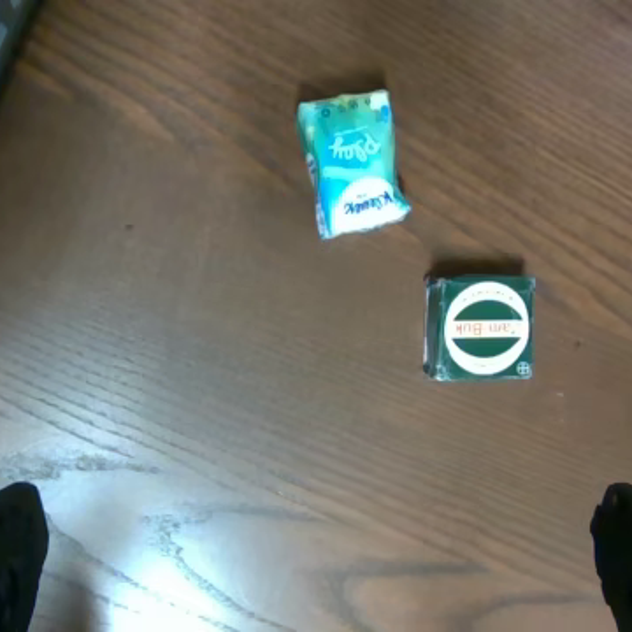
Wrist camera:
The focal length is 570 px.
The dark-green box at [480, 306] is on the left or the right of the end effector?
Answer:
Right.
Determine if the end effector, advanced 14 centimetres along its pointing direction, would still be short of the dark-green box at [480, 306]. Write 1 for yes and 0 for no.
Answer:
1
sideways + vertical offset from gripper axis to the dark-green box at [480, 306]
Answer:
Right: 9.8 centimetres and down: 7.2 centimetres.
